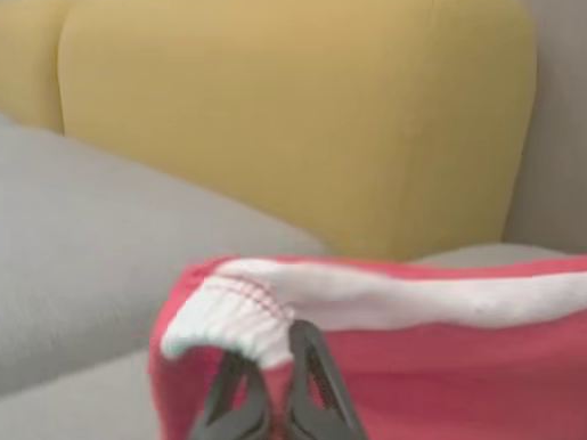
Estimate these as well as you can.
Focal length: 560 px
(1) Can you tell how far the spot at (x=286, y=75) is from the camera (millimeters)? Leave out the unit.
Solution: 850
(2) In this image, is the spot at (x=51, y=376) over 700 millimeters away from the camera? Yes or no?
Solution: No.
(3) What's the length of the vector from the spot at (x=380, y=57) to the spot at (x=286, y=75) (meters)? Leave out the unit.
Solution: 0.166
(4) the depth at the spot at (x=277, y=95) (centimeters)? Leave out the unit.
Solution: 86.8
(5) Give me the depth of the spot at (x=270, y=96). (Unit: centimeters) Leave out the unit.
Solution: 88.1
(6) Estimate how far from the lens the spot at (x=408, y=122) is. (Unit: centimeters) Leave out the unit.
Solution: 72.4
